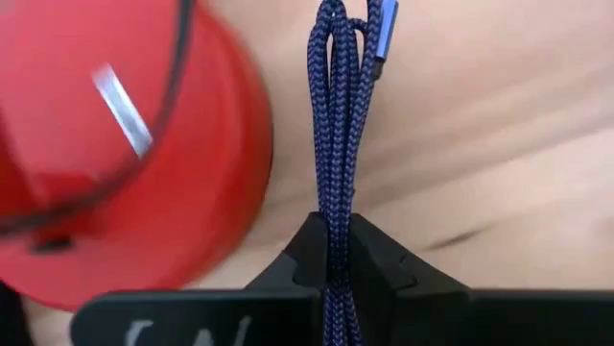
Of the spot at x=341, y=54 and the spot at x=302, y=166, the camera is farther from the spot at x=302, y=166.
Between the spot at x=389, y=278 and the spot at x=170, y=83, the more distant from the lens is the spot at x=170, y=83.
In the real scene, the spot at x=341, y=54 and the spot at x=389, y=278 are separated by 67 mm, point to point.
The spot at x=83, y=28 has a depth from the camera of 126 mm.
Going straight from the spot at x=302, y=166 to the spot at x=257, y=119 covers 28 mm.
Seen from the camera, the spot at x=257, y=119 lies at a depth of 130 mm.
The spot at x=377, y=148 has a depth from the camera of 133 mm.
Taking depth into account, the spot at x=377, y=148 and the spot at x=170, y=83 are 88 mm apart.
